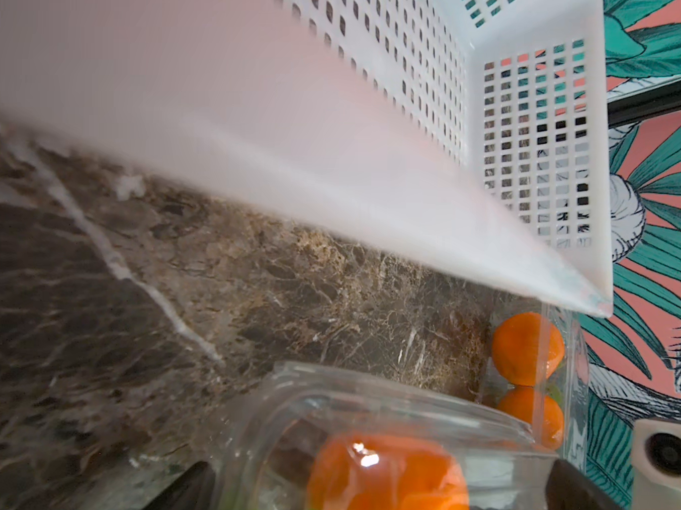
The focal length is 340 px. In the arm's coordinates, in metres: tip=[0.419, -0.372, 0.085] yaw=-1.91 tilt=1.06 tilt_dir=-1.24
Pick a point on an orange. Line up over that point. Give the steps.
Orange: pixel (516, 334)
Where the gripper would land: (249, 437)
Gap right in the image ≈ 0.247 m
Gap up in the image ≈ 0.032 m
Image right, in the arm's axes = (cos(yaw), sin(yaw)) = (cos(-1.91), sin(-1.91)) = (-0.333, -0.943)
Image up, in the arm's axes = (-sin(yaw), cos(yaw)) = (0.943, -0.333)
Move = gap right × image right + gap up × image up = 0.247 × (-0.333, -0.943) + 0.032 × (0.943, -0.333) = (-0.052, -0.244) m
Target = tip + move = (0.419, -0.372) + (-0.052, -0.244) = (0.367, -0.616) m
Length of the move = √((-0.052)² + (-0.244)²) = 0.249 m
Lined up already (within 0.02 m)? 0.249 ≥ 0.02, so no
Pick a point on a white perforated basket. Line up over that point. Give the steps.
White perforated basket: pixel (455, 81)
Where the gripper would land: (249, 437)
Gap right in the image ≈ 0.171 m
Gap up in the image ≈ 0.231 m
Image right, in the arm's axes = (cos(yaw), sin(yaw)) = (cos(-1.91), sin(-1.91)) = (-0.333, -0.943)
Image up, in the arm's axes = (-sin(yaw), cos(yaw)) = (0.943, -0.333)
Move = gap right × image right + gap up × image up = 0.171 × (-0.333, -0.943) + 0.231 × (0.943, -0.333) = (0.161, -0.238) m
Target = tip + move = (0.419, -0.372) + (0.161, -0.238) = (0.580, -0.610) m
Length of the move = √(0.161² + (-0.238)²) = 0.287 m
Lined up already (within 0.02 m)? 0.287 ≥ 0.02, so no
